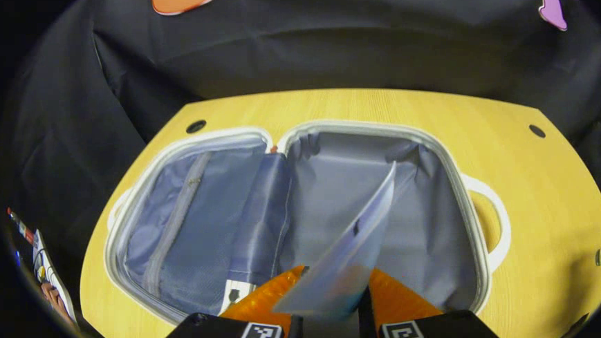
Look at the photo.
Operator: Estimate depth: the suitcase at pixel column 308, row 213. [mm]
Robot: The range from the camera to the suitcase at pixel column 308, row 213 is 275 millimeters.
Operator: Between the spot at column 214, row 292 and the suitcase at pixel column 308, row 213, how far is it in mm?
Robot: As the crow flies, the suitcase at pixel column 308, row 213 to the spot at column 214, row 292 is 156 millimeters.
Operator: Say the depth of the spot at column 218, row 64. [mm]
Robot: The spot at column 218, row 64 is at a depth of 505 millimeters.
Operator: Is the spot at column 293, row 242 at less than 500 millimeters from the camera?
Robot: Yes.
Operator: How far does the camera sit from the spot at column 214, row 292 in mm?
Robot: The spot at column 214, row 292 is at a depth of 171 millimeters.
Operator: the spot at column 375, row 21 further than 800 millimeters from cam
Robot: No.
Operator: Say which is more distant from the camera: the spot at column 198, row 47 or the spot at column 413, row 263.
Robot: Ranking the spot at column 198, row 47 and the spot at column 413, row 263 by depth, the farther comes out as the spot at column 198, row 47.
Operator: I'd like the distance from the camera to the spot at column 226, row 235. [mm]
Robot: In camera coordinates, the spot at column 226, row 235 has a depth of 223 millimeters.
